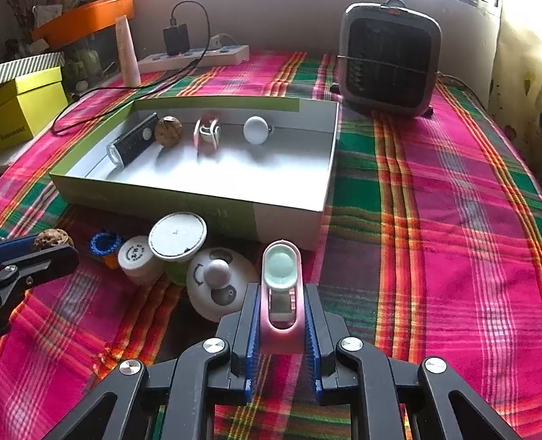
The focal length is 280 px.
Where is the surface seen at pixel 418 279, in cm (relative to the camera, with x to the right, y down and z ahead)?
(9.1, 3.7, 15.1)

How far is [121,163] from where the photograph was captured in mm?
239

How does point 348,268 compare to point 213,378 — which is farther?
point 348,268

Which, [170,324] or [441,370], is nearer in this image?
[441,370]

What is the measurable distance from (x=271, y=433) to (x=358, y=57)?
0.341 m

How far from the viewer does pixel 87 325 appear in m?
0.137

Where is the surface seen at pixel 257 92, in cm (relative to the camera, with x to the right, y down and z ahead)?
(-1.9, -17.3, 34.7)

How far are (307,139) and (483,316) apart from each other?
211mm

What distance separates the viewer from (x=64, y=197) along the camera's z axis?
210 millimetres

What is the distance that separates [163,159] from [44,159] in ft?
0.747

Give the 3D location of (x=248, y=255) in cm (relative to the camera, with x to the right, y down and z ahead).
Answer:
(-1.4, 2.2, 17.0)

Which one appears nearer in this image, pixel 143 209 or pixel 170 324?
pixel 170 324

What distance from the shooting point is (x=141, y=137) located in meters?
0.255

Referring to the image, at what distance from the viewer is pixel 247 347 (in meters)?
0.079

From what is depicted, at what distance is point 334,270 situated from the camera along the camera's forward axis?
16.1 centimetres

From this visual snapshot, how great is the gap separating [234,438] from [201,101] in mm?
291

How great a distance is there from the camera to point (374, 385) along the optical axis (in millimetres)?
59

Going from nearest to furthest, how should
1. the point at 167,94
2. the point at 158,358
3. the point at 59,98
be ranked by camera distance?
1. the point at 158,358
2. the point at 167,94
3. the point at 59,98

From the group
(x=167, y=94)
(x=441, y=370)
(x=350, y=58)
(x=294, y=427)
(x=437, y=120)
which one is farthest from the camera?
(x=167, y=94)

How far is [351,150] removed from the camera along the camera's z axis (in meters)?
0.245

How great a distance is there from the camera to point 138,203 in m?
0.179

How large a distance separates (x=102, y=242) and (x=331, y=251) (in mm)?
150

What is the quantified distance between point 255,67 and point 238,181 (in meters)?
0.329
